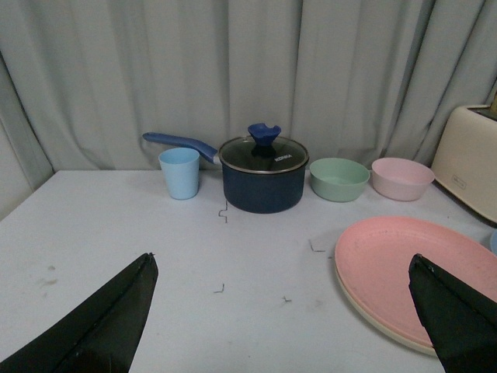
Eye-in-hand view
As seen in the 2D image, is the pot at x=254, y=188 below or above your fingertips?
above

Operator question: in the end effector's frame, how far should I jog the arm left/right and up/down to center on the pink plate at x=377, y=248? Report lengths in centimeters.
right by 18.7 centimeters, then down by 24.0 centimeters

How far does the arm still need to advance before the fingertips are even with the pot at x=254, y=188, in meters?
approx. 0.391 meters

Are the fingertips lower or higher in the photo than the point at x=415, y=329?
higher

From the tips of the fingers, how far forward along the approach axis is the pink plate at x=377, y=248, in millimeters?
approx. 285 millimeters

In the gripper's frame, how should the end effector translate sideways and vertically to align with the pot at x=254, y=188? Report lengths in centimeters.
right by 0.2 centimeters, then down by 19.6 centimeters

